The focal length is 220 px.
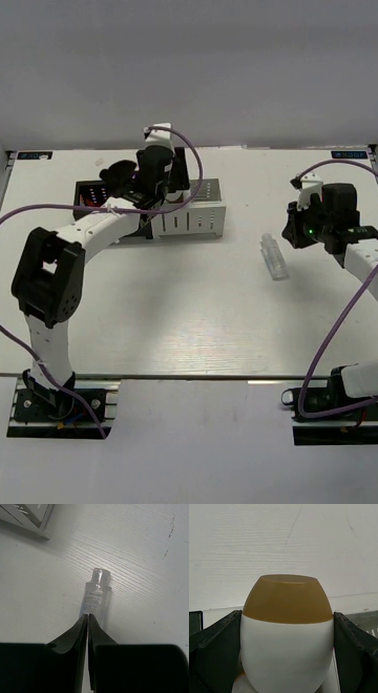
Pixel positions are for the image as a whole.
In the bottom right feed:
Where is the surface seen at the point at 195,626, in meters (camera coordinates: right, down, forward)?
(-0.065, 0.021, 0.166)

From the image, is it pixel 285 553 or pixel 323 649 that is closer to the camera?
pixel 323 649

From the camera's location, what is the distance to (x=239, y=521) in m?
0.339

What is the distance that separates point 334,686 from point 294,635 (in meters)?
0.074

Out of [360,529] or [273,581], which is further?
[360,529]

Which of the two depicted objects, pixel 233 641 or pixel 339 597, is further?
pixel 339 597

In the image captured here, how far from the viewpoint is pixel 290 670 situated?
0.125 m

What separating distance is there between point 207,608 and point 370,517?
1.022 feet

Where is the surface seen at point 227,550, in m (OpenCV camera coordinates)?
(-0.082, -0.071, 0.325)

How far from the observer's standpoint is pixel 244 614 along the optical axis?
13.3 cm

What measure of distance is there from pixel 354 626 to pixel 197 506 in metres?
0.322

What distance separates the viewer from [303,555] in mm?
337

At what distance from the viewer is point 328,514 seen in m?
0.364

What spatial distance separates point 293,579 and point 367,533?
0.931 feet

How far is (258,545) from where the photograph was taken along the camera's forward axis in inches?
13.11

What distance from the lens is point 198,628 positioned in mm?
166

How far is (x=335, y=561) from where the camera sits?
342 millimetres
